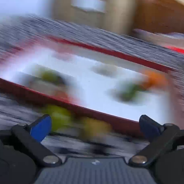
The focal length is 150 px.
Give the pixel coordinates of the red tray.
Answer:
(100, 111)

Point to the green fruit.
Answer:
(59, 116)

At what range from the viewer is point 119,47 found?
488 mm

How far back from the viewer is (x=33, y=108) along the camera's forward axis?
0.220m

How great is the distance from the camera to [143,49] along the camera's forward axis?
0.511 metres

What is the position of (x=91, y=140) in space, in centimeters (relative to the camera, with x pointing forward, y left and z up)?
(18.3, 0.1, -6.1)

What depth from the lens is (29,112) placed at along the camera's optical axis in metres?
0.212

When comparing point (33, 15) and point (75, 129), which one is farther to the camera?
point (33, 15)

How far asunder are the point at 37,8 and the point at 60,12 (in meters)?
0.187

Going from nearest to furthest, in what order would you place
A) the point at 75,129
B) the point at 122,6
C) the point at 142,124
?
the point at 142,124
the point at 75,129
the point at 122,6

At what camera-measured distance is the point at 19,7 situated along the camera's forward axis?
0.842m

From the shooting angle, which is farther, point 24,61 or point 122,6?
point 122,6

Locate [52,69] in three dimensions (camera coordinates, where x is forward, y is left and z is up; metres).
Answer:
(0.308, 0.082, 0.047)

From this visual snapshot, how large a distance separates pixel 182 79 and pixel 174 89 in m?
0.128

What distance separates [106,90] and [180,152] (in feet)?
0.719

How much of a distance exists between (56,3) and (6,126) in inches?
41.15

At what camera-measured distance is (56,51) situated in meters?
0.370

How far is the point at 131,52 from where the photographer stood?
465mm

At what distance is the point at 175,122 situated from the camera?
0.717ft
